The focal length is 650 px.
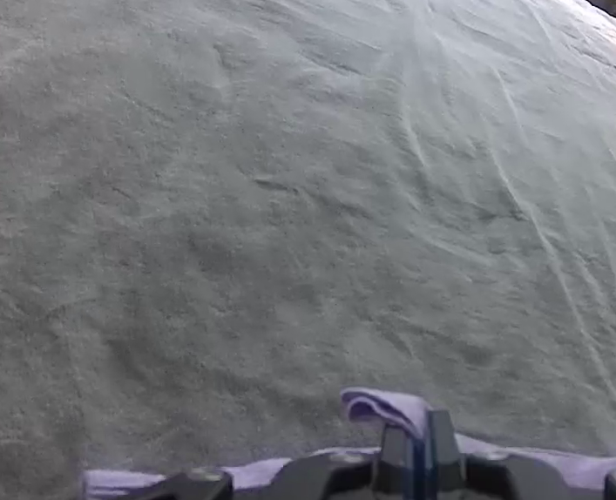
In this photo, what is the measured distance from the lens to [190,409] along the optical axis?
214mm

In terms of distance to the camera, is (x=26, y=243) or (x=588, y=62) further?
(x=588, y=62)

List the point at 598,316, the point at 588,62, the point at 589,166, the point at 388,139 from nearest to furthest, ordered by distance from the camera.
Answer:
the point at 598,316
the point at 388,139
the point at 589,166
the point at 588,62

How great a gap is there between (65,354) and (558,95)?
593 mm

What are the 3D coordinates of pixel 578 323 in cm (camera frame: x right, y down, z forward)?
(14.8, 4.0, 33.5)

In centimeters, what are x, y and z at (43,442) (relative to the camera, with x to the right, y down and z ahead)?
(-8.3, 5.7, 18.2)

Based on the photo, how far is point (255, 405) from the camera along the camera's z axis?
22.4 centimetres

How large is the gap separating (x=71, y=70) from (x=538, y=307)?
28.1cm

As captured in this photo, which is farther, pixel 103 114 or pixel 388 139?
pixel 388 139

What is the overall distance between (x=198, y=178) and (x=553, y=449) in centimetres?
20.1

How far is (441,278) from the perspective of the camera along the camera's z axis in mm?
315

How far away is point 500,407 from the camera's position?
10.25 inches

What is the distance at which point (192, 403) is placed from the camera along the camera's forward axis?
0.216 meters

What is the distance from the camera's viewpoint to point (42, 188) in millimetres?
261

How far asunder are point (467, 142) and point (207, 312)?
0.887 feet

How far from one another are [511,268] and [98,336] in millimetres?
223

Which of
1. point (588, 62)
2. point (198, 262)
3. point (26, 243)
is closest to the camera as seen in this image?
point (26, 243)

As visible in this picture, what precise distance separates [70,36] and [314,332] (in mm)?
237

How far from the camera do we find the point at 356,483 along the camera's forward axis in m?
0.101

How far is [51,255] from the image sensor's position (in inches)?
9.35

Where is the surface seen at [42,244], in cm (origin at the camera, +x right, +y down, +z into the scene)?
(-10.4, -0.3, 24.0)

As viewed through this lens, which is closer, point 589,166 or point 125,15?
point 125,15

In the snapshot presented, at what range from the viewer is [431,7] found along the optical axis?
0.701 meters
